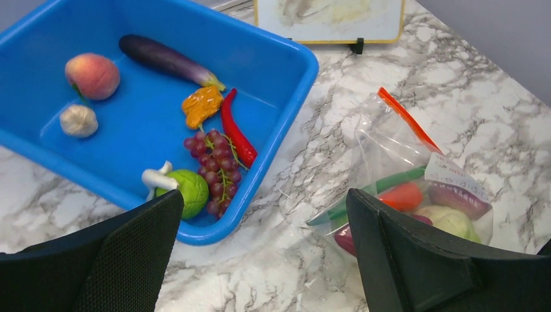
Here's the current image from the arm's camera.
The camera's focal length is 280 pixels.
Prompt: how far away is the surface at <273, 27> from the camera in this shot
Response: Roughly 53.7 cm

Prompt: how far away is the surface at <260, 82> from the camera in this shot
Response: Roughly 48.1 cm

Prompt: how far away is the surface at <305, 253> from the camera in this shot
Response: Roughly 40.3 cm

